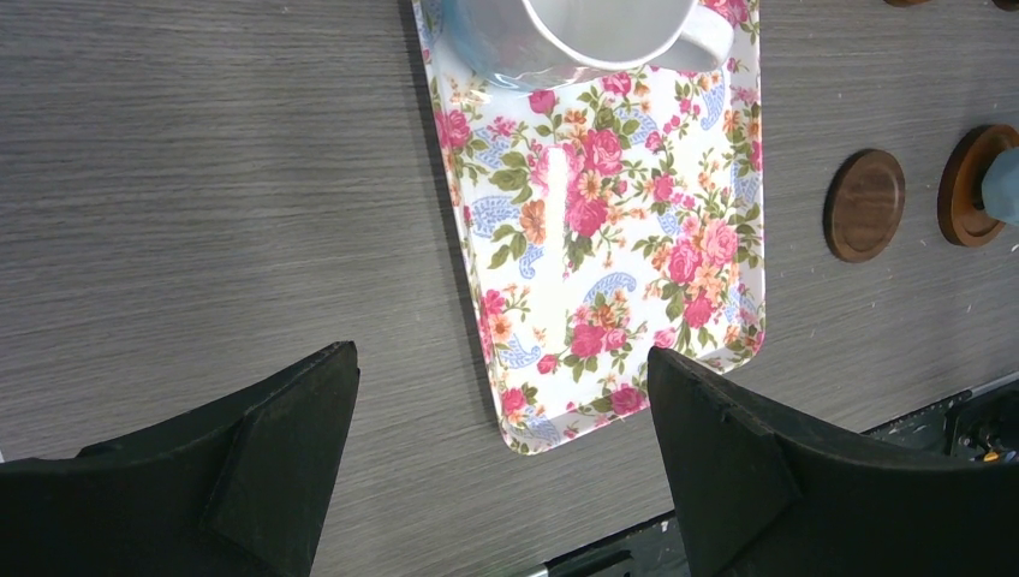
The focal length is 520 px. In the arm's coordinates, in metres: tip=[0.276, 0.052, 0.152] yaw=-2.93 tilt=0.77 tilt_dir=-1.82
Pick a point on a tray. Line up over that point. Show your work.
Tray: pixel (617, 269)
Spot straight below the gripper: (400, 278)
Offset right in the image ≈ 0.137 m
Offset up in the image ≈ -0.004 m
Image right, in the arm's axes = (cos(yaw), sin(yaw)) = (cos(-2.93), sin(-2.93)) = (-0.978, -0.210)
Image up, in the arm's axes = (-sin(yaw), cos(yaw)) = (0.210, -0.978)
Move = offset right × image right + offset up × image up = 0.137 × (-0.978, -0.210) + (-0.004) × (0.210, -0.978) = (-0.135, -0.025) m
Target = tip + move = (0.276, 0.052) + (-0.135, -0.025) = (0.141, 0.027) m
Distance to move = √((-0.135)² + (-0.025)²) = 0.137 m
Lined up before the move (within 0.02 m)? 0.137 ≥ 0.02, so no
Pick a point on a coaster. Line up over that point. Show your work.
Coaster: pixel (864, 204)
Spot straight below the gripper: (400, 278)
Offset right in the image ≈ 0.372 m
Offset up in the image ≈ 0.035 m
Image right, in the arm's axes = (cos(yaw), sin(yaw)) = (cos(-2.93), sin(-2.93)) = (-0.978, -0.210)
Image up, in the arm's axes = (-sin(yaw), cos(yaw)) = (0.210, -0.978)
Move = offset right × image right + offset up × image up = 0.372 × (-0.978, -0.210) + 0.035 × (0.210, -0.978) = (-0.356, -0.112) m
Target = tip + move = (0.276, 0.052) + (-0.356, -0.112) = (-0.080, -0.060) m
Distance to move = √((-0.356)² + (-0.112)²) = 0.373 m
Lined up before the move (within 0.02 m)? 0.373 ≥ 0.02, so no
